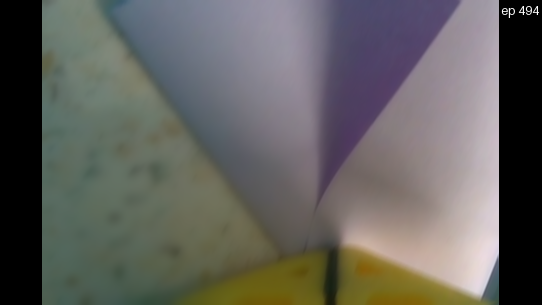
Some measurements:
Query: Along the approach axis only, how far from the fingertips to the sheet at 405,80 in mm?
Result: roughly 18 mm
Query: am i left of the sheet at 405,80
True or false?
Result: true
